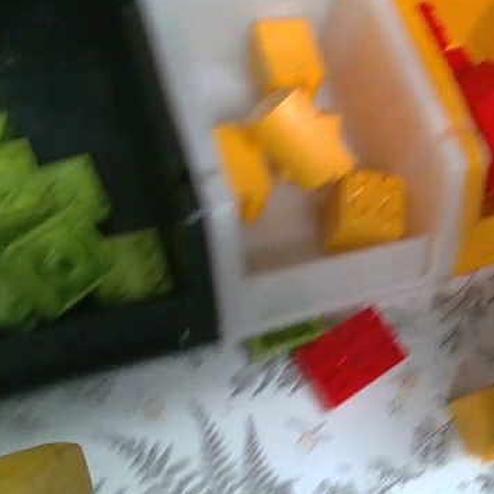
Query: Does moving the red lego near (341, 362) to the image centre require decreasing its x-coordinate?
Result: yes
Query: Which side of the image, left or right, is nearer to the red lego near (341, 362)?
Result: right
